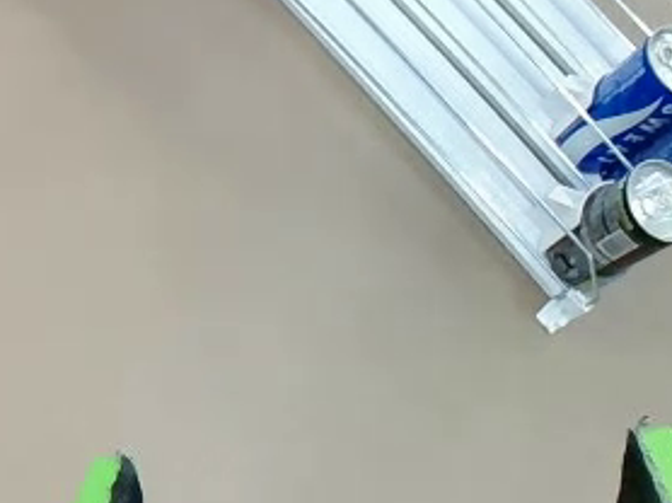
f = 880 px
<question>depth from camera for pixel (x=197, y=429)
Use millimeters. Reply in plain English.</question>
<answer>Looking through the camera, pixel (x=197, y=429) is about 524 mm away.</answer>
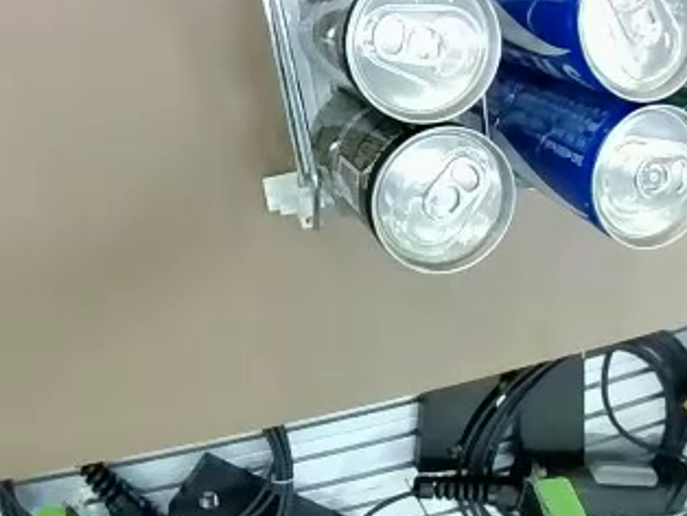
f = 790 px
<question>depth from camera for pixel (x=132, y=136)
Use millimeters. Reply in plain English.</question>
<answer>Looking through the camera, pixel (x=132, y=136) is about 365 mm away.</answer>
